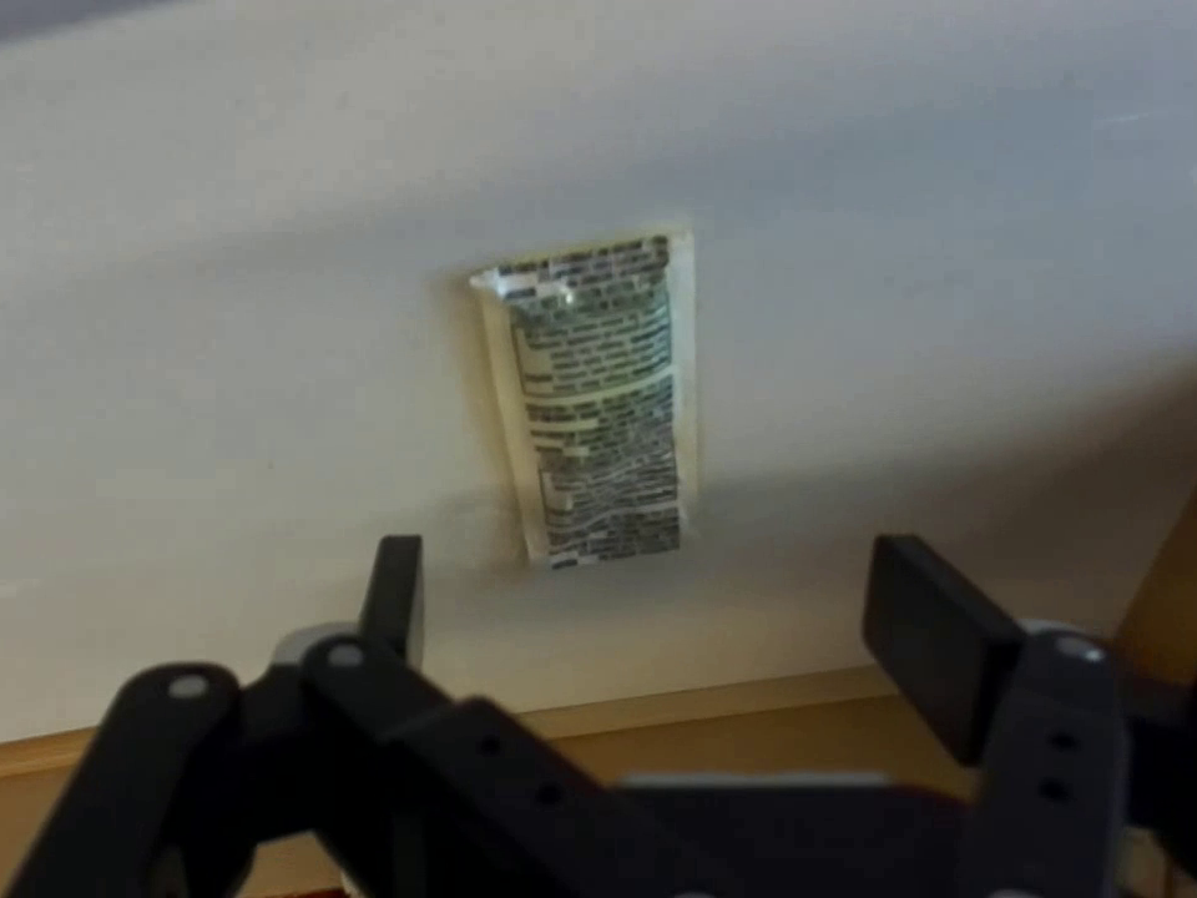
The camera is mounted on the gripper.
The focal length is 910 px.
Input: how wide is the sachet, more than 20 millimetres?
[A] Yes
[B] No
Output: A
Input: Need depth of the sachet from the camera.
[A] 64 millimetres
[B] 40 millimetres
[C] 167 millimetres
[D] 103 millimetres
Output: C
